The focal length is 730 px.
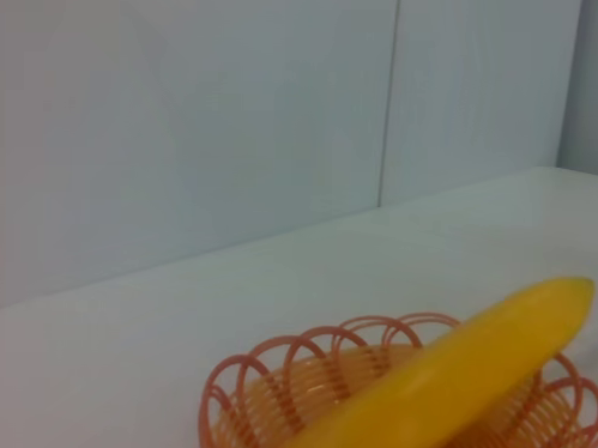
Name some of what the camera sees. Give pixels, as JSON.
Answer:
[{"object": "banana", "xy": [432, 395]}, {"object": "basket", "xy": [240, 386]}]

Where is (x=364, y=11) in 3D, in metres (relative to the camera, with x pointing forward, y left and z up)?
(0.639, -0.057, 0.186)

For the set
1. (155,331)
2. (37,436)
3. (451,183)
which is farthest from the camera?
(451,183)

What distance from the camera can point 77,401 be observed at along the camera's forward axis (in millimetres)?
375

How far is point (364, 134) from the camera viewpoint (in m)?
0.69

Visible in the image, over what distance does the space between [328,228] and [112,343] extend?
0.909 ft

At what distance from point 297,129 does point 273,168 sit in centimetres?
4.0

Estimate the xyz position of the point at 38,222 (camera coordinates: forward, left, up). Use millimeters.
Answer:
(472, 170, 1)

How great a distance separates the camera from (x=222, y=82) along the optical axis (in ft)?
1.79

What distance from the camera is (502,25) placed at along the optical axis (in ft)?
2.63

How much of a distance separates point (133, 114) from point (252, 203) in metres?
0.14

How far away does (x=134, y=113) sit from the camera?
499 mm

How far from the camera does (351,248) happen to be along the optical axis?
61.6 cm

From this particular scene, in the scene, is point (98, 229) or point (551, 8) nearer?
point (98, 229)

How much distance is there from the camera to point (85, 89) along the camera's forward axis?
0.47m

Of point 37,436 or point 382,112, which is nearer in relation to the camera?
point 37,436

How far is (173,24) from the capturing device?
19.72 inches

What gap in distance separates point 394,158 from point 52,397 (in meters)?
0.45
